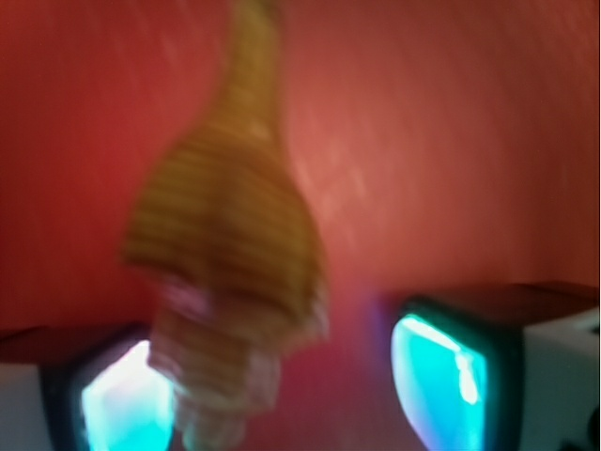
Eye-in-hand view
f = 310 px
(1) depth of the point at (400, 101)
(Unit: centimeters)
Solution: 7.5 cm
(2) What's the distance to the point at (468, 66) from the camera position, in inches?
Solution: 2.9 in
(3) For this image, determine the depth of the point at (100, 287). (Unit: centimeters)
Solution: 7.2 cm
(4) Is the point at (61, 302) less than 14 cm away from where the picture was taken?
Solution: Yes
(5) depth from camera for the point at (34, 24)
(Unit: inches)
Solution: 2.8 in
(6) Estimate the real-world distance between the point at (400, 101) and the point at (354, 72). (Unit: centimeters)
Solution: 1.3 cm
